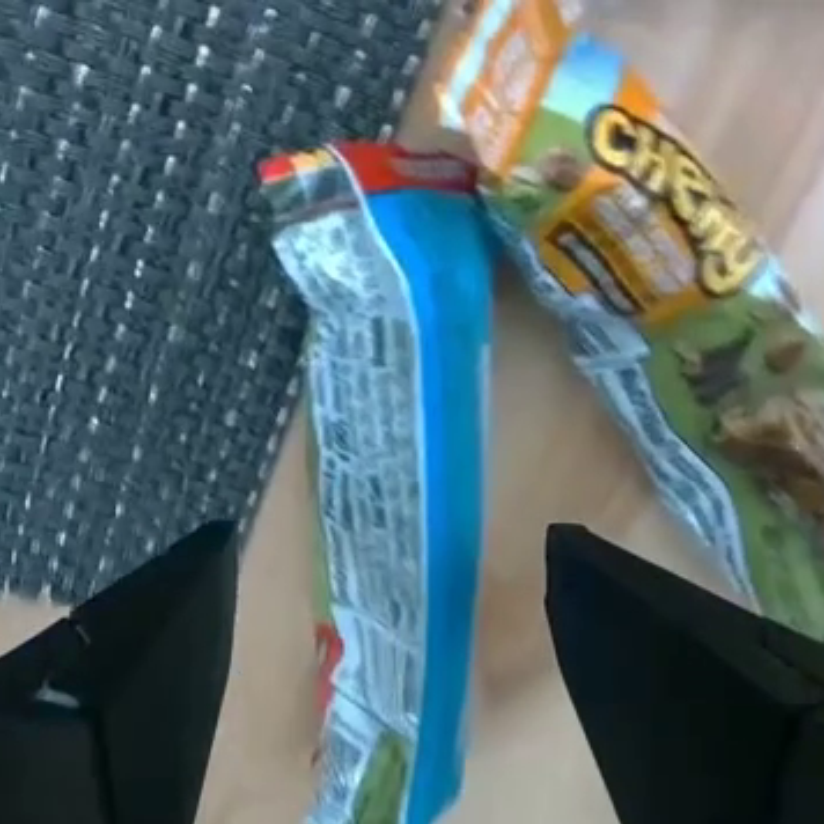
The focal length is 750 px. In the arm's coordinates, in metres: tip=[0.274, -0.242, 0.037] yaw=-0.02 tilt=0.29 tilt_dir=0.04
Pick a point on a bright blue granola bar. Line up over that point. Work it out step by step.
Bright blue granola bar: pixel (392, 489)
Spot straight below the gripper: (392, 554)
Error right in the picture ≈ -0.001 m
Error up in the picture ≈ 0.010 m
Picture right, in the arm's axes = (cos(yaw), sin(yaw)) = (cos(-0.02), sin(-0.02)) = (1.000, -0.020)
Picture up, in the arm's axes = (-sin(yaw), cos(yaw)) = (0.020, 1.000)
Move = error right × picture right + error up × picture up = -0.001 × (1.000, -0.020) + 0.010 × (0.020, 1.000) = (-0.001, 0.010) m
New position = tip + move = (0.274, -0.242) + (-0.001, 0.010) = (0.273, -0.232) m
Distance to move = √((-0.001)² + 0.010²) = 0.010 m
Lined up to begin with (within 0.02 m)? 0.010 < 0.02, so yes
